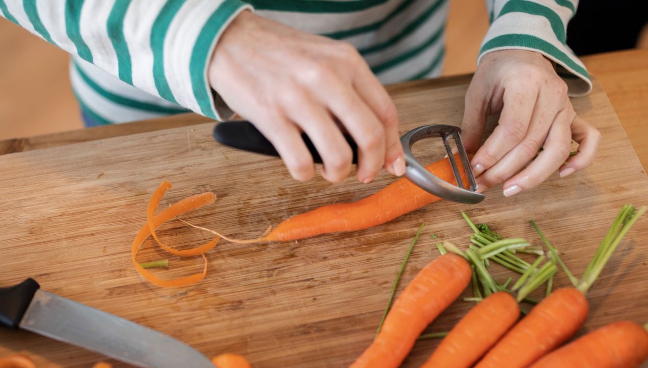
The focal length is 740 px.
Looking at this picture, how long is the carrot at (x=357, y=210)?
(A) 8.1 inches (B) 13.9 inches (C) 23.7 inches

(A)

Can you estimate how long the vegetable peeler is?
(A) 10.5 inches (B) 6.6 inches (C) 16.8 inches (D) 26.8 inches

(B)

